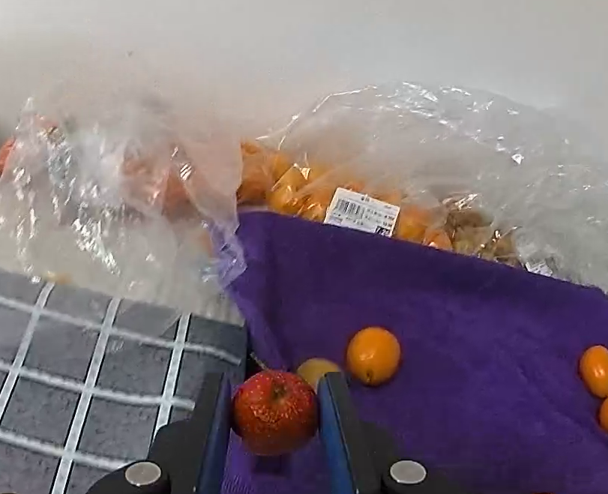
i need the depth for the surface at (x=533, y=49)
approx. 40.5 cm
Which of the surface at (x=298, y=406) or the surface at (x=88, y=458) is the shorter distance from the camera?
the surface at (x=298, y=406)
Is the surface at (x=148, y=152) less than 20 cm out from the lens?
no
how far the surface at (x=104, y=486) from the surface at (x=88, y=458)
approx. 13.9 cm
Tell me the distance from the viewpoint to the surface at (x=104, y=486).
approx. 6.8 cm
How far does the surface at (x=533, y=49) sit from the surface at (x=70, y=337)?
approx. 48.4 cm
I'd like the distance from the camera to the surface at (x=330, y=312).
approx. 30.1 cm
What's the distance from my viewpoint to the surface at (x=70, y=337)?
approx. 22.5 cm
